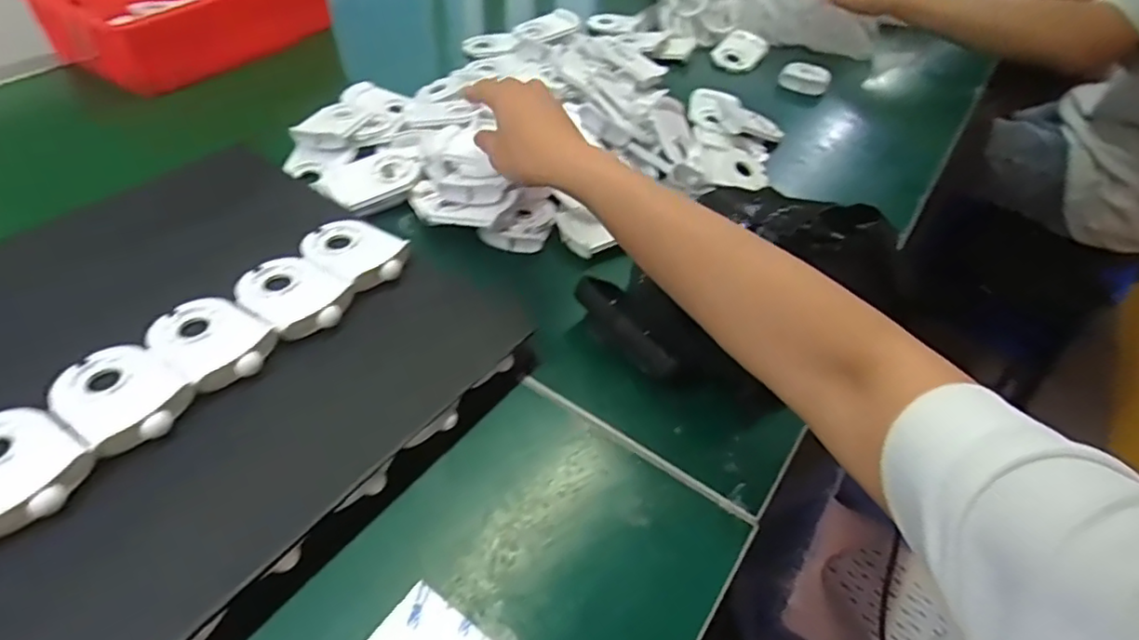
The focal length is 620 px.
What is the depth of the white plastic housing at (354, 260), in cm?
47.5
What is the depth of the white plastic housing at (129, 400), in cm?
37.0
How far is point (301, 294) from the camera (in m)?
0.432
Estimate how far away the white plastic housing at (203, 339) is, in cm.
41.1
